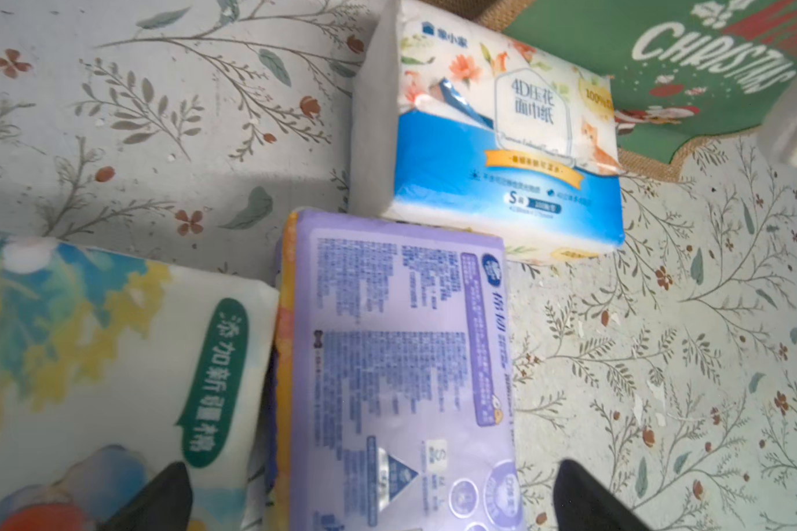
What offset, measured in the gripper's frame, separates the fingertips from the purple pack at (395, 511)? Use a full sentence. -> Relative to the jaws and in their own frame, the purple pack at (395, 511) is 8 millimetres right, 40 millimetres down and 18 millimetres forward.
